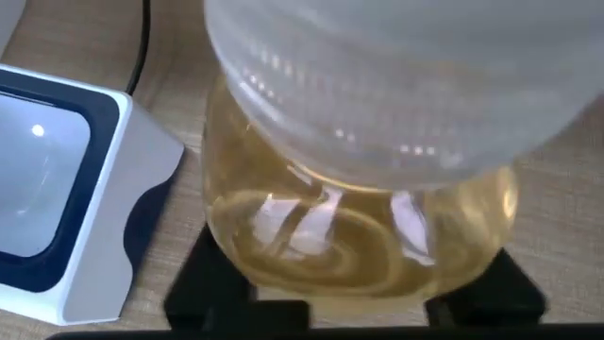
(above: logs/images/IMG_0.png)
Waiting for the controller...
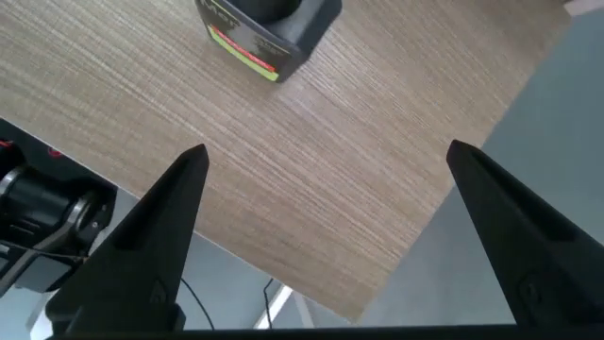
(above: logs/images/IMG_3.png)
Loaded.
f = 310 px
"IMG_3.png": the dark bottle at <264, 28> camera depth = 14.7 centimetres
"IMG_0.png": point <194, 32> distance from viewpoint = 23.3 centimetres
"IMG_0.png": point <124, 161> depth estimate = 14.4 centimetres
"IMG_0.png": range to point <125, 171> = 14.6 centimetres
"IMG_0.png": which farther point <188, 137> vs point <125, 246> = point <188, 137>
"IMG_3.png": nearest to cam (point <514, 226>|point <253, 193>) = point <514, 226>
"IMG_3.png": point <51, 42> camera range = 20.7 centimetres
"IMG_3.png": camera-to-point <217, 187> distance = 24.9 centimetres
